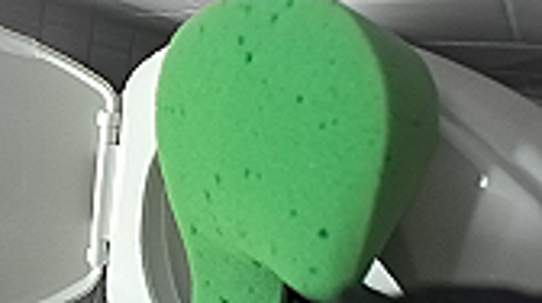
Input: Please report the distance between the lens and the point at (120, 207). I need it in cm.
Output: The point at (120, 207) sits about 35.5 centimeters away.
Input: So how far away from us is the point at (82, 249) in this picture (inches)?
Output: Looks like 14.7 inches.
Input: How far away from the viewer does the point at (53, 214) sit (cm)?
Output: About 35.1 centimeters.
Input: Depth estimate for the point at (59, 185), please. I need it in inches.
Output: Close to 13.8 inches.
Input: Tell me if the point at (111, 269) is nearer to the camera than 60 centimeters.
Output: yes
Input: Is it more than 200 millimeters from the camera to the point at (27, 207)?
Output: yes
